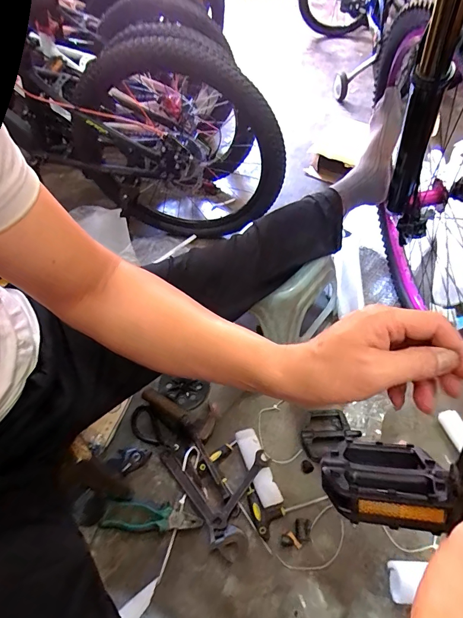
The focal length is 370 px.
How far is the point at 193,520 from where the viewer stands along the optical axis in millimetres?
689

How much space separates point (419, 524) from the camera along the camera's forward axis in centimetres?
26.3

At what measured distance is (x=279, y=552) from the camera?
0.67 metres

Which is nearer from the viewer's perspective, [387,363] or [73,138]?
[387,363]

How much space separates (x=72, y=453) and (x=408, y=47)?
2.898 ft

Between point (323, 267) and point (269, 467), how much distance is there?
43.1 cm

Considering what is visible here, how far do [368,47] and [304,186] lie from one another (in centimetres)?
109.1

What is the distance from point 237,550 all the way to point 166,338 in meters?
0.52

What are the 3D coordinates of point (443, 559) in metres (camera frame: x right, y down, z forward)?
(0.101, 0.119, 0.176)

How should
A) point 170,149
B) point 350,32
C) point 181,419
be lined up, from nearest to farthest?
1. point 181,419
2. point 170,149
3. point 350,32

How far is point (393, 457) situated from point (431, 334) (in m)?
0.13

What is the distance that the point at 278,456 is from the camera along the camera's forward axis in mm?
764

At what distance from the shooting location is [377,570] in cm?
63.7

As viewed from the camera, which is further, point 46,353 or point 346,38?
point 346,38

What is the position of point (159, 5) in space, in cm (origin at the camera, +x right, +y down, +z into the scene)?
(-21.2, -89.9, 109.7)

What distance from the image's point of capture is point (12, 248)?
11.64 inches

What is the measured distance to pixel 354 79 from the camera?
1663 mm

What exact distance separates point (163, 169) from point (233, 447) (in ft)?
2.23

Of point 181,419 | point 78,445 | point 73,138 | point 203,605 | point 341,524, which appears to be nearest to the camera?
point 78,445

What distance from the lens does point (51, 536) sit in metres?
0.34

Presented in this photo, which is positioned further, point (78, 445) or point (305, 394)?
point (78, 445)

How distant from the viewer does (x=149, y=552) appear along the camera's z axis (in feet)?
2.20

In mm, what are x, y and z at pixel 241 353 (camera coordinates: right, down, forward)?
(9, 38, 320)
